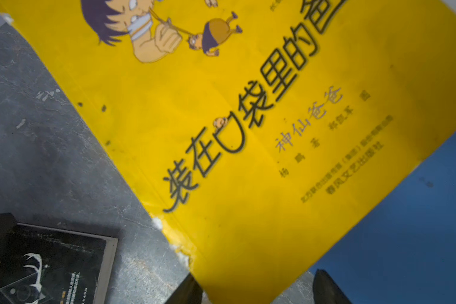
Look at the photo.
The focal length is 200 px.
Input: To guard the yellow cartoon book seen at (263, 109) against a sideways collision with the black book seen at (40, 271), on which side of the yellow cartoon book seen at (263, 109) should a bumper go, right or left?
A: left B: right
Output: A
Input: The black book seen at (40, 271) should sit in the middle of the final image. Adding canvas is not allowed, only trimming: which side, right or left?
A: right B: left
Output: A
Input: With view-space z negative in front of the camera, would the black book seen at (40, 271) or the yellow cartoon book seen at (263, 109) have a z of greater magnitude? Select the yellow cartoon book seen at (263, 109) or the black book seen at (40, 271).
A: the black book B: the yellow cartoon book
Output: A
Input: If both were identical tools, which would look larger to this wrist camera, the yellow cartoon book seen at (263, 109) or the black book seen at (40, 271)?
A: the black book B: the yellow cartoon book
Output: B
